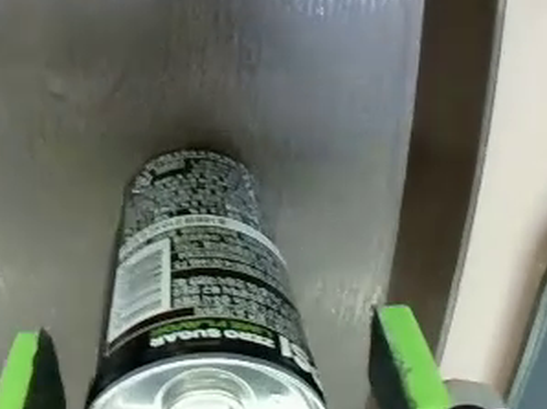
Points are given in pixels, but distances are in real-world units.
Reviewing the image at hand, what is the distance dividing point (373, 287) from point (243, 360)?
6.26 inches

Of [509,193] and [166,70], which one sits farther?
[509,193]

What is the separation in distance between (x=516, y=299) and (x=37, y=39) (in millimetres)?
221

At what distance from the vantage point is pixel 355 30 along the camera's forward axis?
0.707 ft

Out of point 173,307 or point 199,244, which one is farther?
point 199,244

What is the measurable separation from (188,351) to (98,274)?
0.475 ft

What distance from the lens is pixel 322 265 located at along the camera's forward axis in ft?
0.837

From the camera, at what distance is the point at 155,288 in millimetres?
137

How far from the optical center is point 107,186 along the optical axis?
9.13 inches

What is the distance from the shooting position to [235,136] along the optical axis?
22.8 centimetres

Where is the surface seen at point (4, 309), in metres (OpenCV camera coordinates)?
(-0.107, 0.044, 0.252)

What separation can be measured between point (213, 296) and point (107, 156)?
0.365 feet

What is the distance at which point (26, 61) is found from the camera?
0.684 feet

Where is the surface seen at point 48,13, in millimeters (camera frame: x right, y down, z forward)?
(-73, -62, 202)

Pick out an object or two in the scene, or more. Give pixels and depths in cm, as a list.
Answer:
- upright can (193, 299): 12.9 cm

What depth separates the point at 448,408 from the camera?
0.363ft

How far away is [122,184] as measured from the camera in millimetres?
232

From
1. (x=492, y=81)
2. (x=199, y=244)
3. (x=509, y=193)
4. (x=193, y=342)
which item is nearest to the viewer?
(x=193, y=342)
